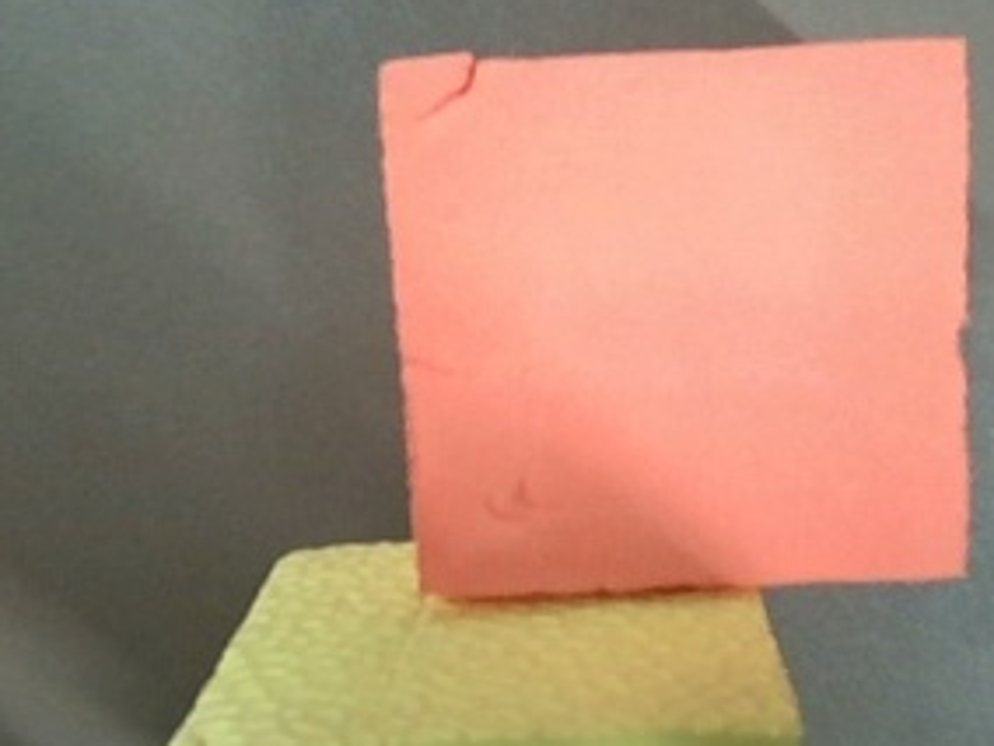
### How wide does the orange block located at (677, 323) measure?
About 62 millimetres across.

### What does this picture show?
It shows a square salmon-orange piece with a few nicks and creases, above a textured yellow-green object against a grey background.

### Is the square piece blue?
No, it's salmon-orange.

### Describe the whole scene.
A flat-faced, salmon-coloured square fills much of the right side, with a small tear near its top left corner and a shadow across its lower part. Below it is a yellow-green object with a bumpy surface. The background is plain grey with soft shadows.

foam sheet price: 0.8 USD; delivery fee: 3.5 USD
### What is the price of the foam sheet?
The foam sheet costs 0.8 USD.

